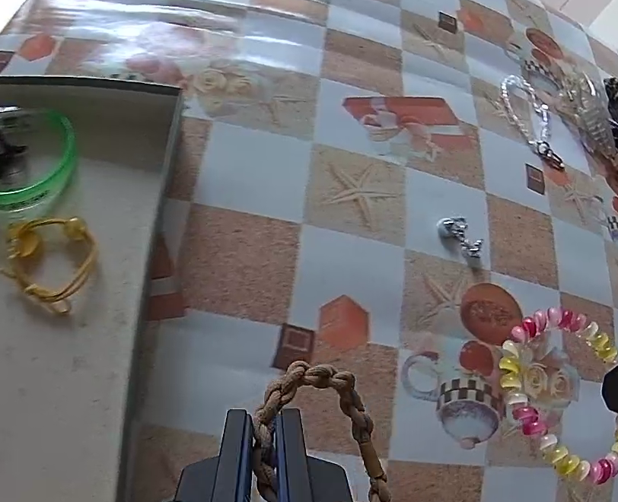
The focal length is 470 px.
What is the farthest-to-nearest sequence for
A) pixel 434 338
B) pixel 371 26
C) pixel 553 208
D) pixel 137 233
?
pixel 371 26, pixel 553 208, pixel 434 338, pixel 137 233

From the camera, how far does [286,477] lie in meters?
0.089

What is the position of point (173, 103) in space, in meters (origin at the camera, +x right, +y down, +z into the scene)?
(-0.079, -0.091, 0.267)

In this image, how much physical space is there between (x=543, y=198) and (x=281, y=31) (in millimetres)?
248

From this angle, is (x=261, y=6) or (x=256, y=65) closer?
(x=256, y=65)

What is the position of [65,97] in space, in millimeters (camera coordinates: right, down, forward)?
(-149, -100, 255)

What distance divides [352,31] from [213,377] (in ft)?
0.993

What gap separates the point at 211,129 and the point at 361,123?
10.6cm

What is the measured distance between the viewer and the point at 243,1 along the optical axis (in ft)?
1.172

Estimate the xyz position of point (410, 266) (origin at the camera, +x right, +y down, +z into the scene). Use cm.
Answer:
(6.4, 0.9, 29.0)

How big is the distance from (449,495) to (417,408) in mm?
57

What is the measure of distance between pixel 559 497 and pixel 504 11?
47.7cm

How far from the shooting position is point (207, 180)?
0.280 m

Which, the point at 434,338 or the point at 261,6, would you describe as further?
the point at 261,6

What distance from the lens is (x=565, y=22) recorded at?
48.6 centimetres

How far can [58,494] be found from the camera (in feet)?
0.607

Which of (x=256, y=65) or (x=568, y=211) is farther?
(x=568, y=211)

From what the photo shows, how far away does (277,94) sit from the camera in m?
0.322

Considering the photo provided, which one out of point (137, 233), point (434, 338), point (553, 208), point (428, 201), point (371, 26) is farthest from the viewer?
point (371, 26)

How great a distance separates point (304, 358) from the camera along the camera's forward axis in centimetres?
25.0

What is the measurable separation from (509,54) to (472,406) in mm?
350

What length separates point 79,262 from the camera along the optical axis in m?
0.235

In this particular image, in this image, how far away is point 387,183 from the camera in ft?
1.023
